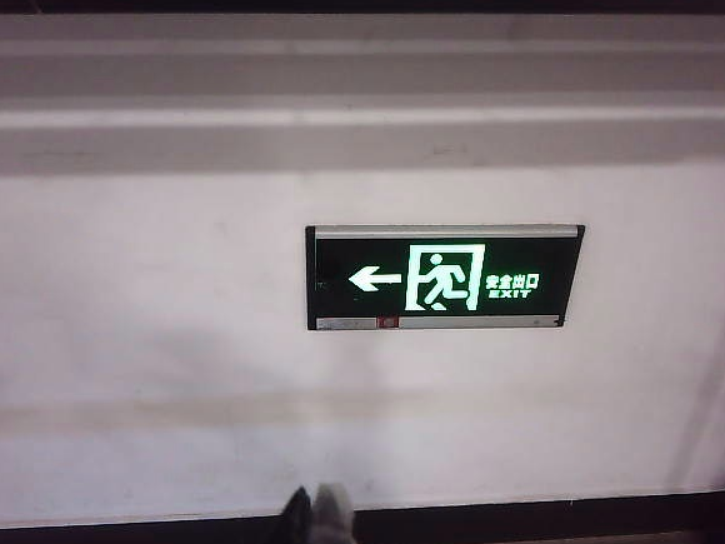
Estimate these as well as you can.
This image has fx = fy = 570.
Along the camera's viewing axis, point <716, 539> is 40.6 in out.
The depth of point <4, 110> is 24.7 in.
In the depth comparison of point <350, 318> and point <378, 542>, the closer one is point <350, 318>.
The distance between the camera and point <438, 111> comes out to 26.1 in.
Point <359, 409> lies at a distance from point <350, 318> of about 7.0 in.
